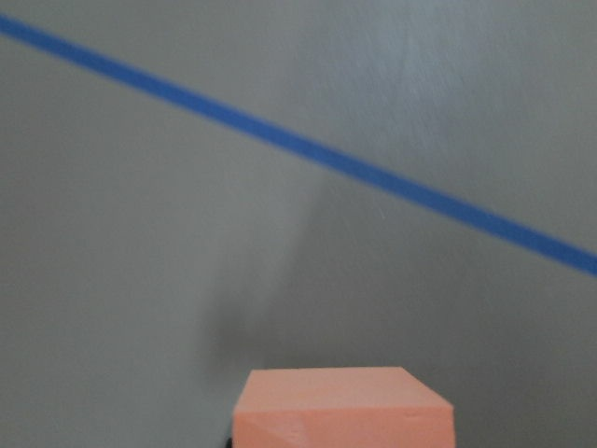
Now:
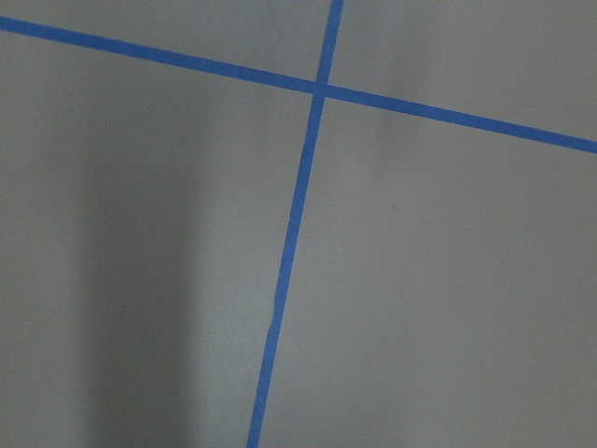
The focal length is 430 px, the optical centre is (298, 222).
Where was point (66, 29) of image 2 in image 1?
[292, 135]
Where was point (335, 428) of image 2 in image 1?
out of view
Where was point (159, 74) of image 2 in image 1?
[416, 223]
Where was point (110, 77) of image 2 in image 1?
[339, 215]
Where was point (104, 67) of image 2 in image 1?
[334, 198]
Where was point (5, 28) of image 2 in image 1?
[205, 118]
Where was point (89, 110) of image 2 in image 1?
[294, 257]
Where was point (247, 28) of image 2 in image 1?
[564, 181]
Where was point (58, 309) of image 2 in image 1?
out of view
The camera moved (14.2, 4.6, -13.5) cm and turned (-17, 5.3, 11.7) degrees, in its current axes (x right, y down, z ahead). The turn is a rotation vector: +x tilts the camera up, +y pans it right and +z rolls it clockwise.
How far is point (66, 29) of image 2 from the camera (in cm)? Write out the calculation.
In image 1: (292, 135)
Lens distortion: small
With the camera's turn undone = (292, 135) rotated by (17, -5.3, -11.7) degrees = (215, -3)
Disparity in x = 215 - 66 = 149 px
Pixels from centre = 215 - 298 = -83 px
Depth = (focal length * move right - pixels from centre * move ahead) / disparity = (430 * 14.2 - (-83) * (-13.5)) / 149 = (6106 - 1120.5) / 149 = 4985.5 / 149 = 33.5 cm
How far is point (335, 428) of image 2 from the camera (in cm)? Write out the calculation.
In image 1: out of view, so can't triangulate
Estimated depth: about 38.5 cm
